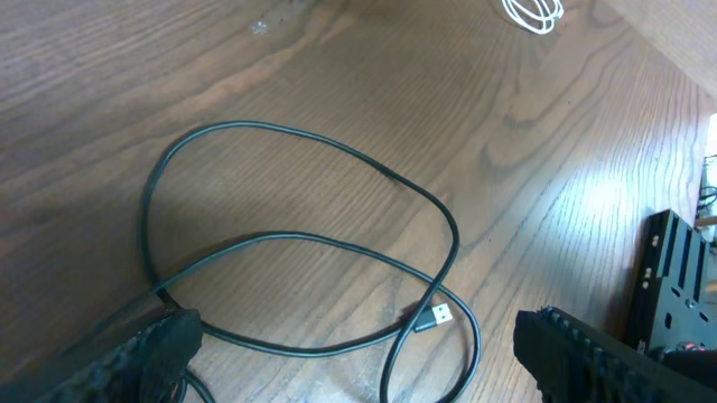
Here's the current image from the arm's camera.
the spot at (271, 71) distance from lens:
30.9cm
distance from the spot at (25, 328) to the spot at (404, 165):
26.9cm
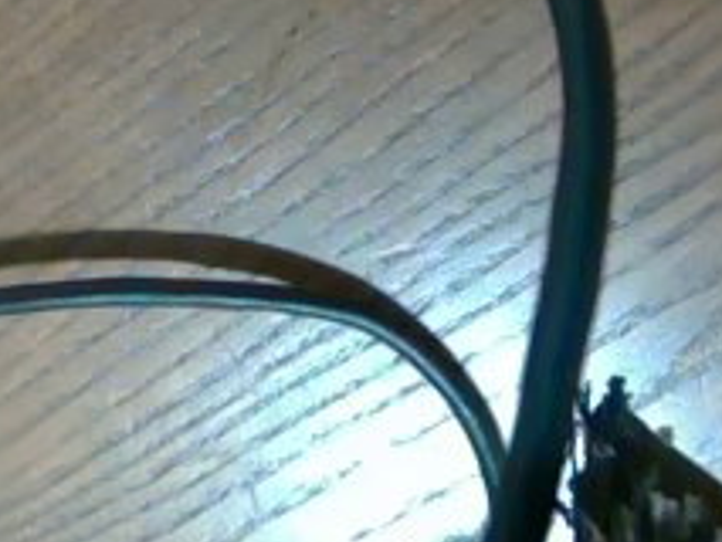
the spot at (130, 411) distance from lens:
19.2cm
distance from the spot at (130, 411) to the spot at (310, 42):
7.2cm
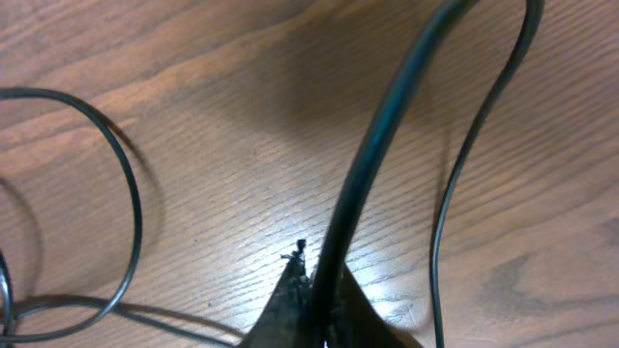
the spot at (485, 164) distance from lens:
19.1cm
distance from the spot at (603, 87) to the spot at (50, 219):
35.8cm
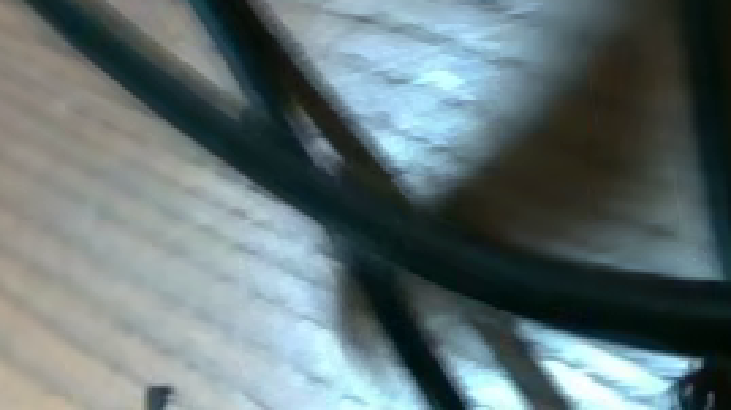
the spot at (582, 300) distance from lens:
9.3cm
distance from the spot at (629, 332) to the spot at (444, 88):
3.3cm
